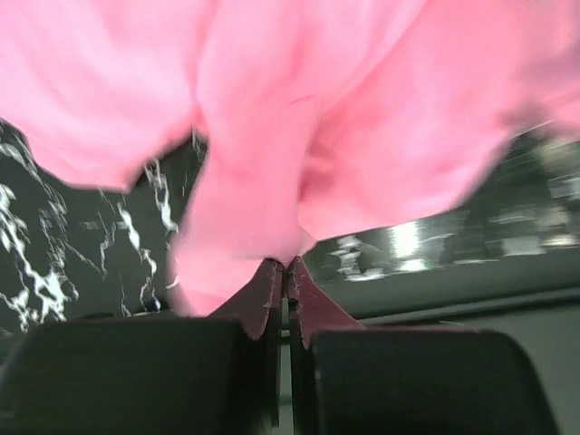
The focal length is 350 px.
In this picture, how far from the camera is the point at (304, 27) (cm)? Answer in JSON.
=> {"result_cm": 18.8}
Where along the depth axis is the point at (234, 220), counting from the camera (cm)? Answer in JSON.
=> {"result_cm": 18.6}
Need the closer of the point at (143, 324) and the point at (253, 123) to the camera. Answer in JSON.
=> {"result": "point at (143, 324)"}
Depth of the point at (14, 295) from the viewer (cm)? Answer in JSON.
=> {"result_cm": 30.2}
How far from the camera would you say the point at (45, 273) is (cm)? Answer in JSON.
=> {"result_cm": 29.2}
